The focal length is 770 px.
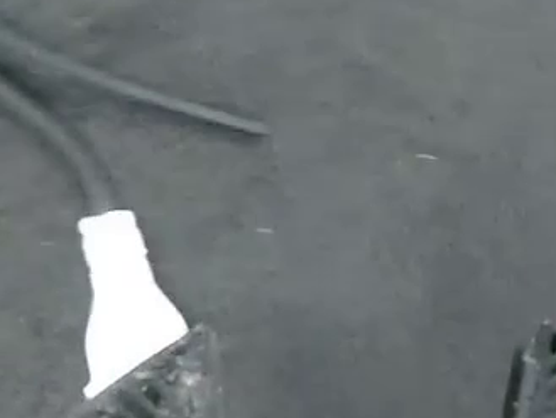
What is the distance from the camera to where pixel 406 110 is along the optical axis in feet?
0.595

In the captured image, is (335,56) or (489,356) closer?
(335,56)

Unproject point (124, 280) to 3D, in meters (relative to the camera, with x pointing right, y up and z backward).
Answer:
(-0.034, -0.016, -0.167)

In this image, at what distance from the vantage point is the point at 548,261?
0.664 feet

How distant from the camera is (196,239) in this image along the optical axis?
0.171 metres

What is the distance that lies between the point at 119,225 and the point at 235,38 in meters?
0.047

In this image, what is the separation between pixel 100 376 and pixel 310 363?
50mm

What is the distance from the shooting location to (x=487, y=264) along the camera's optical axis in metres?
0.197

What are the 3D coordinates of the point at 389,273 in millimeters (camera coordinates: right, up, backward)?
(27, -16, -188)

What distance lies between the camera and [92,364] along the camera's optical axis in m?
0.169

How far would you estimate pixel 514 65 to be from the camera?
0.188m

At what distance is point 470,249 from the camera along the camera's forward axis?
19.5 centimetres

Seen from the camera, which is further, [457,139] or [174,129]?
[457,139]

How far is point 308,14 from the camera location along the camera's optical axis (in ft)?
0.557

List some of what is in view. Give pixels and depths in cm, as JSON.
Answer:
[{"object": "white strain relief", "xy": [124, 302], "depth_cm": 16.8}]

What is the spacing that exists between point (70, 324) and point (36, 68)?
2.13 inches

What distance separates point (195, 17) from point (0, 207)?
5.6 cm
